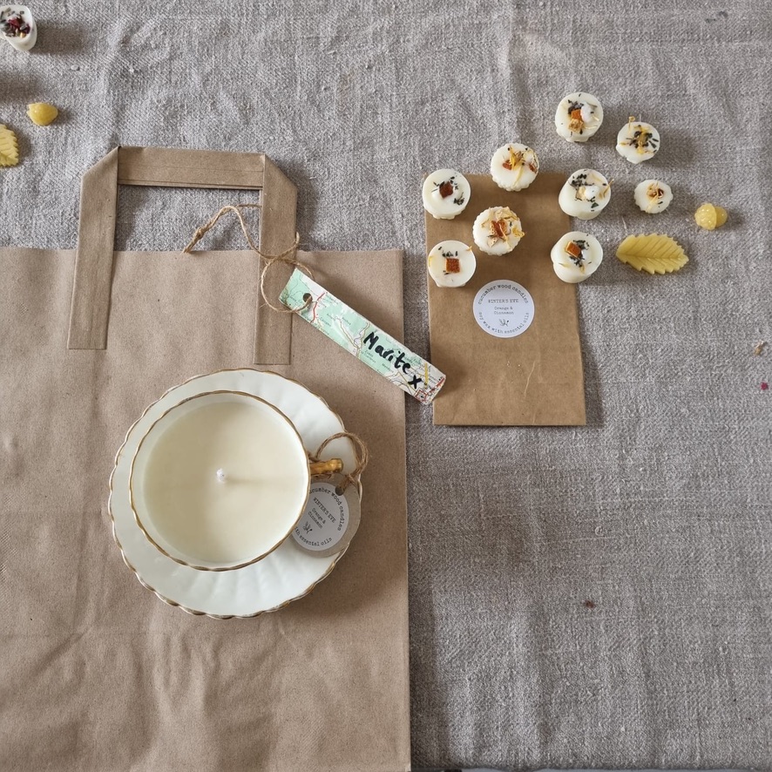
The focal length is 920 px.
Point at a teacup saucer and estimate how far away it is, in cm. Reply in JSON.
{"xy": [251, 579], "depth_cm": 47.8}
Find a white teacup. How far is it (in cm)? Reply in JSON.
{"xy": [219, 480], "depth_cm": 44.9}
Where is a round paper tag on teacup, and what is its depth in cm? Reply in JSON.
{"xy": [328, 518], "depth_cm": 49.1}
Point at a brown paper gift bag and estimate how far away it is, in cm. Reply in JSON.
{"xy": [519, 359], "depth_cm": 54.3}
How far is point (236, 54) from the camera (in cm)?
59.1
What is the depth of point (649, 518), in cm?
53.3
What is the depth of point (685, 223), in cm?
57.8
